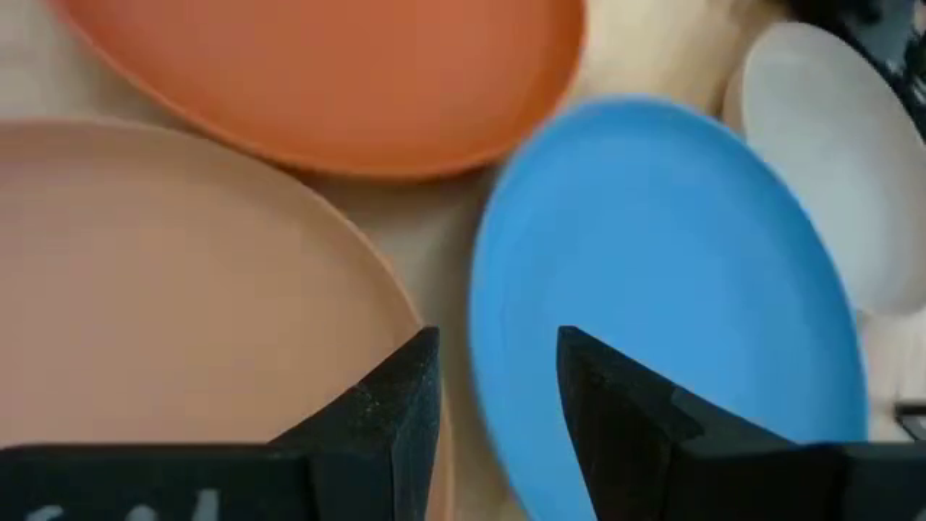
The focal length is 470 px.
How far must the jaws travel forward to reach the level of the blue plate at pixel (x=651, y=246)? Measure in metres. 0.115 metres.
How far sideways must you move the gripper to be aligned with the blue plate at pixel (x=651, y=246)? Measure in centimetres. 7.9 centimetres to the right.
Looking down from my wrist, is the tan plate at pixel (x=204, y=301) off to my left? Yes.
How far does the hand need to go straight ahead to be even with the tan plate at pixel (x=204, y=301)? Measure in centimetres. 3.4 centimetres.
